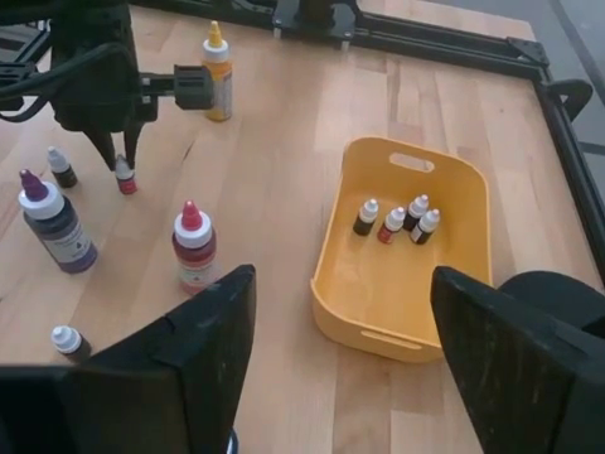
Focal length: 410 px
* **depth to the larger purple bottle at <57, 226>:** 32.0 centimetres.
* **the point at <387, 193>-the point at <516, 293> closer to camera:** The point at <516, 293>.
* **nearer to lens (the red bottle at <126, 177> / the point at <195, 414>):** The point at <195, 414>.
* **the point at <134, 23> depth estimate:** 60.7 centimetres.
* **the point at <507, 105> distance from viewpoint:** 61.5 centimetres.
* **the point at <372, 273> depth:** 41.4 centimetres.
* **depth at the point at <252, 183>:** 46.2 centimetres.
